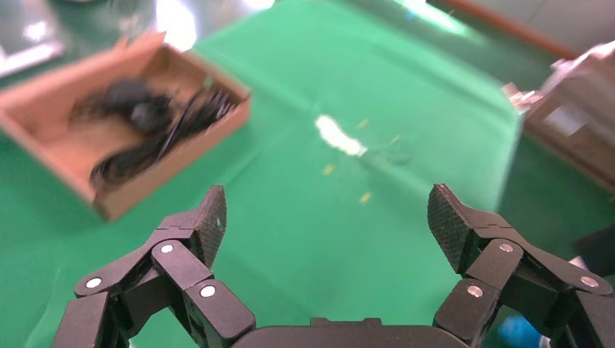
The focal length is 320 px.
Query: What is the depth value of the spot at (260,202)? Roughly is fine. Reply in plain English.
Result: Looking through the camera, the spot at (260,202) is about 41 cm away.
Query: Say which is nearer to the lens: the spot at (300,199) or the spot at (570,278). Reply in plain English.
Result: Of the spot at (300,199) and the spot at (570,278), nearest the camera position is the spot at (570,278).
Query: Of the two, the spot at (542,18) and the spot at (99,311), which one is farther back? Reply in plain English.
Result: Between the spot at (542,18) and the spot at (99,311), the one lying at greater depth is the spot at (542,18).
Query: Along the viewing direction, how far away is the spot at (126,329)? Roughly is fine. Reply in plain English.
Result: The spot at (126,329) has a depth from the camera of 10 cm.
Query: Find the distance between the spot at (300,199) and the spot at (260,202). Roughly is fine. Reply in plain English.
Result: In the real scene, the spot at (300,199) and the spot at (260,202) are separated by 5 cm, point to point.
Query: Tell me the distance between the spot at (570,278) and the spot at (126,329). Roughly is fine. Reply in plain English.
Result: The vector from the spot at (570,278) to the spot at (126,329) has a length of 13 cm.
Query: So how far away from us is the spot at (420,282) in this picture? Roughly is fine. Reply in plain English.
Result: Along the camera's viewing axis, the spot at (420,282) is 40 cm out.
